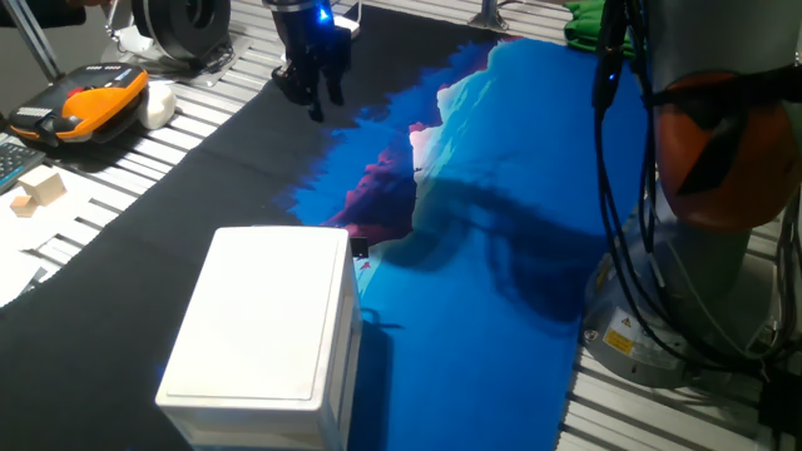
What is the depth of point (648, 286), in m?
0.676
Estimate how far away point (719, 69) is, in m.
0.460
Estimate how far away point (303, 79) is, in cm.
77.3
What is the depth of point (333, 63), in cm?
78.4
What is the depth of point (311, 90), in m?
0.775
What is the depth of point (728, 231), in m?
0.506
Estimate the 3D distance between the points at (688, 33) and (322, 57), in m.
0.458
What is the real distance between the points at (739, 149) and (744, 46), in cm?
8.0
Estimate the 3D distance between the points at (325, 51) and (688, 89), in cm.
45.8
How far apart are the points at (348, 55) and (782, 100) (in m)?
0.537
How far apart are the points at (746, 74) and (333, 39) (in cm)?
50.2
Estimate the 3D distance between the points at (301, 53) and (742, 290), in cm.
59.4
